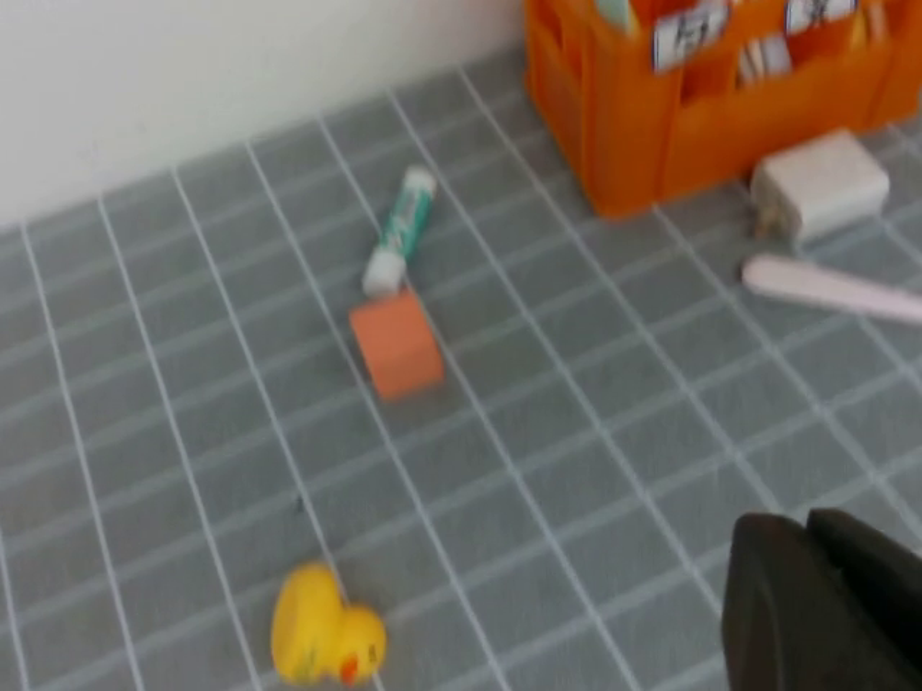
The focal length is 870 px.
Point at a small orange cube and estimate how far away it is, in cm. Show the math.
Location: (398, 346)
Opposite edges: (381, 301), (415, 391)
Span in the image = sqrt((415 - 381)^2 + (391 - 301)^2) = 96 px
Real span: about 5.2 cm
Depth = focal length * real span / span in the image = 870 * 5.2 / 96 = 47.1 cm
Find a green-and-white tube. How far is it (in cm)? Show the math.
Location: (408, 216)
Opposite edges: (385, 227), (417, 240)
Span in the image = sqrt((417 - 385)^2 + (240 - 227)^2) = 35 px
Real span: about 2.0 cm
Depth = focal length * real span / span in the image = 870 * 2.0 / 35 = 49.7 cm
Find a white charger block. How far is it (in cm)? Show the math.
Location: (821, 186)
Opposite edges: (802, 143), (834, 229)
Span in the image = sqrt((834 - 802)^2 + (229 - 143)^2) = 92 px
Real span: about 5.2 cm
Depth = focal length * real span / span in the image = 870 * 5.2 / 92 = 49.2 cm
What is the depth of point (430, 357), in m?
0.446
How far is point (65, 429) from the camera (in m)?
0.475
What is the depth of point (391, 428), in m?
0.453
